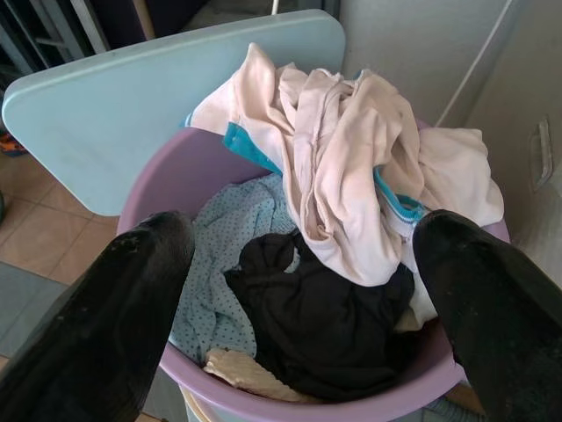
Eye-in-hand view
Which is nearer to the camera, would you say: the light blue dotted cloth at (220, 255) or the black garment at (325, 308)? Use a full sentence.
Between the light blue dotted cloth at (220, 255) and the black garment at (325, 308), the lens is nearest to the black garment.
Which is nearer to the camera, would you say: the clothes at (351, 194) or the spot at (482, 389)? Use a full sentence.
Between the clothes at (351, 194) and the spot at (482, 389), the lens is nearest to the spot at (482, 389).
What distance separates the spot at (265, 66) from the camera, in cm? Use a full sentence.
The camera is separated from the spot at (265, 66) by 34.0 centimetres.
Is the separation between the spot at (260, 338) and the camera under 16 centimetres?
No
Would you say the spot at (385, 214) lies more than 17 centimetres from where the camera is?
Yes
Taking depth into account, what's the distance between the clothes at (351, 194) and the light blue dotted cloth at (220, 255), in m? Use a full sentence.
The distance separating the clothes at (351, 194) and the light blue dotted cloth at (220, 255) is roughly 0.174 metres.
